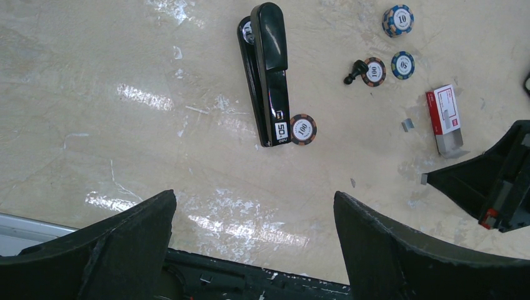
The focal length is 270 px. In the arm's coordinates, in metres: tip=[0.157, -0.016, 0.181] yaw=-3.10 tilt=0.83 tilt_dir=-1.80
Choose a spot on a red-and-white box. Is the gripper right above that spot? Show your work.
Red-and-white box: at (444, 115)
Going straight down, the gripper lands at: (218, 165)
Offset right in the image ≈ 0.328 m
Offset up in the image ≈ 0.068 m
Image right, in the arm's axes = (cos(yaw), sin(yaw)) = (cos(-3.10), sin(-3.10)) = (-0.999, -0.042)
Image up, in the arm's axes = (-sin(yaw), cos(yaw)) = (0.042, -0.999)
Move = offset right × image right + offset up × image up = 0.328 × (-0.999, -0.042) + 0.068 × (0.042, -0.999) = (-0.325, -0.082) m
New position = tip + move = (0.157, -0.016) + (-0.325, -0.082) = (-0.168, -0.098) m
Length of the move = √((-0.325)² + (-0.082)²) = 0.335 m
Lined up (within 0.02 m)? 0.335 ≥ 0.02, so no
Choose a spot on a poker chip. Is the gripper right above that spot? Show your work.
Poker chip: at (302, 122)
Going straight down, the gripper lands at: (218, 165)
Offset right in the image ≈ 0.105 m
Offset up in the image ≈ 0.054 m
Image right, in the arm's axes = (cos(yaw), sin(yaw)) = (cos(-3.10), sin(-3.10)) = (-0.999, -0.042)
Image up, in the arm's axes = (-sin(yaw), cos(yaw)) = (0.042, -0.999)
Move = offset right × image right + offset up × image up = 0.105 × (-0.999, -0.042) + 0.054 × (0.042, -0.999) = (-0.103, -0.058) m
New position = tip + move = (0.157, -0.016) + (-0.103, -0.058) = (0.054, -0.074) m
Length of the move = √((-0.103)² + (-0.058)²) = 0.118 m
Lined up (within 0.02 m)? 0.118 ≥ 0.02, so no
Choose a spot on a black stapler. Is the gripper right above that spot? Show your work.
Black stapler: at (262, 27)
Going straight down, the gripper lands at: (218, 165)
Offset right in the image ≈ 0.033 m
Offset up in the image ≈ 0.137 m
Image right, in the arm's axes = (cos(yaw), sin(yaw)) = (cos(-3.10), sin(-3.10)) = (-0.999, -0.042)
Image up, in the arm's axes = (-sin(yaw), cos(yaw)) = (0.042, -0.999)
Move = offset right × image right + offset up × image up = 0.033 × (-0.999, -0.042) + 0.137 × (0.042, -0.999) = (-0.027, -0.138) m
New position = tip + move = (0.157, -0.016) + (-0.027, -0.138) = (0.130, -0.154) m
Length of the move = √((-0.027)² + (-0.138)²) = 0.141 m
Lined up (within 0.02 m)? 0.141 ≥ 0.02, so no
